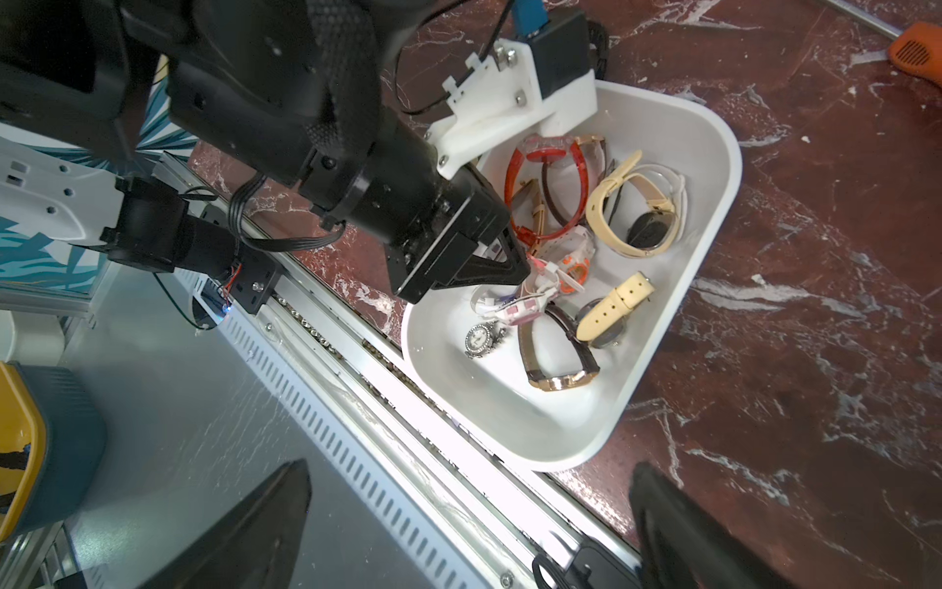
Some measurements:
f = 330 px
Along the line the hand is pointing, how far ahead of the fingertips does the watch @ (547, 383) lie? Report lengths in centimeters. ~12.6 cm
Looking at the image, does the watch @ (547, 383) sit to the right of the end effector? yes
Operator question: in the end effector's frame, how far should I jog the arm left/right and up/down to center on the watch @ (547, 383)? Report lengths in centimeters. right: 6.1 cm / down: 7.7 cm
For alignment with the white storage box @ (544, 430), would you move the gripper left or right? right
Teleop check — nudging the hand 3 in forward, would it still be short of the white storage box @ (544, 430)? yes
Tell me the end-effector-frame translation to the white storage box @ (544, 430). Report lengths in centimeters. right: 6.3 cm / down: 12.2 cm / forward: 12.6 cm
